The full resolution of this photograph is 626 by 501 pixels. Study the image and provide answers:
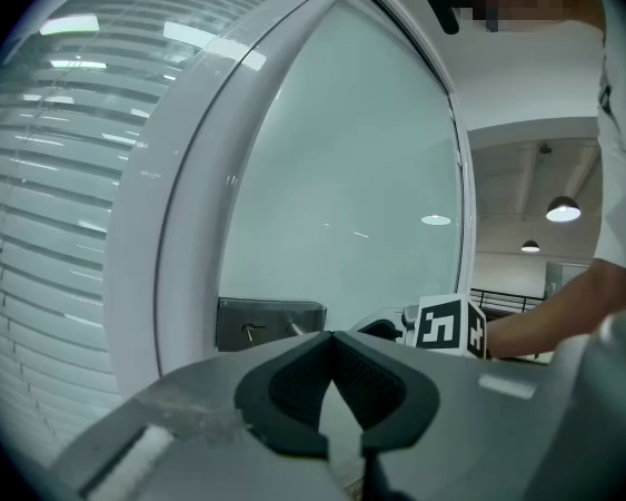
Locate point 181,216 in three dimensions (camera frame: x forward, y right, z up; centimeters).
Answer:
(7.7, -7.0, 1.7)

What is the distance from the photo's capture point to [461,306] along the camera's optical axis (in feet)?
0.422

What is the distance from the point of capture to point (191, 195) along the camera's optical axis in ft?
0.258

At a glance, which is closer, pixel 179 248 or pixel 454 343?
pixel 179 248

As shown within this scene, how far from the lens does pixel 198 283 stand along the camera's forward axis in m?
0.087

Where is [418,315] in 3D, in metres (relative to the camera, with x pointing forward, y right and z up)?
(0.173, 0.125, -0.079)

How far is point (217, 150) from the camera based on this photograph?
8.4 centimetres

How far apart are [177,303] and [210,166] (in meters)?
0.079

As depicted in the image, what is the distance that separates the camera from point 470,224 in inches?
21.53

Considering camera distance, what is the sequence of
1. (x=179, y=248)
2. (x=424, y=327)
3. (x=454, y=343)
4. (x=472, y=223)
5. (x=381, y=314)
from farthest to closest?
(x=472, y=223), (x=381, y=314), (x=424, y=327), (x=454, y=343), (x=179, y=248)

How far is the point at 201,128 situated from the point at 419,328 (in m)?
0.262

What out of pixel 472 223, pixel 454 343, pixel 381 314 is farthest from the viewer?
pixel 472 223

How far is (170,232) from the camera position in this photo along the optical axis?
0.074 m

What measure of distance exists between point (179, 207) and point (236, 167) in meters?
0.043

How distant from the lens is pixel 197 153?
79 mm

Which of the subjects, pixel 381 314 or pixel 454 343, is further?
pixel 381 314

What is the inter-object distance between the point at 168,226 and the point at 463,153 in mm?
1045

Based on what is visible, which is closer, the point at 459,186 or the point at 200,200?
the point at 200,200

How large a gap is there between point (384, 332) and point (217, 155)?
30.5 cm

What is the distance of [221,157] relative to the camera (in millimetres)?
86

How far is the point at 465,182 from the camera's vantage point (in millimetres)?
558

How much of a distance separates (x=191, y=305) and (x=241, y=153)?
0.099m

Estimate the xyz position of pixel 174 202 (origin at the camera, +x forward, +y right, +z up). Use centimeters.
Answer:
(7.5, -7.5, 2.5)
